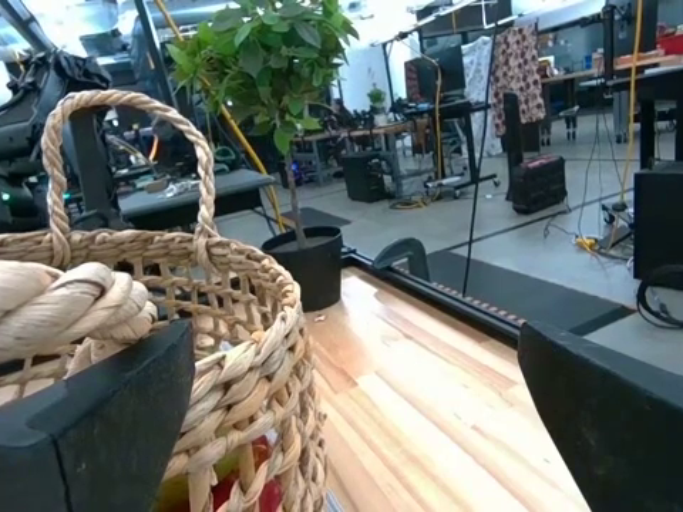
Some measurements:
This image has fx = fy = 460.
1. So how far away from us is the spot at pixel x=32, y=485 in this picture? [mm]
53 millimetres
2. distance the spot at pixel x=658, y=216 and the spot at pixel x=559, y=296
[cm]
63.3 centimetres
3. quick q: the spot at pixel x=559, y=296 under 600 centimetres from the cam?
yes
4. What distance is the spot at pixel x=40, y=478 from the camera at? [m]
0.054 metres
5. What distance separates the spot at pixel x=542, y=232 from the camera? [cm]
386.5 centimetres
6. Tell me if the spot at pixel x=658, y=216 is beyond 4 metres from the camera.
no
